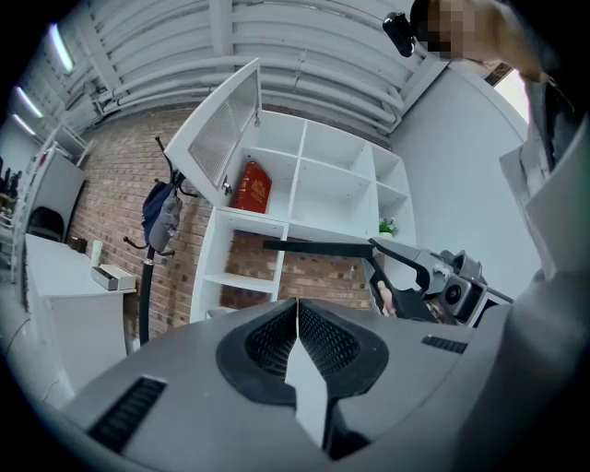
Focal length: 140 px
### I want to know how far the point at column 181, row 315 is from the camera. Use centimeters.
approximately 62.4 cm

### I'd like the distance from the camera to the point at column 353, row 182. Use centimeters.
approximately 71.7 cm

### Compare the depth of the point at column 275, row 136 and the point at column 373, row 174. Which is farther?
the point at column 275, row 136

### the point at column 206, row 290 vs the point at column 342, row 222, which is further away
the point at column 342, row 222

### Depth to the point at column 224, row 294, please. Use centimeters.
approximately 68.9 cm

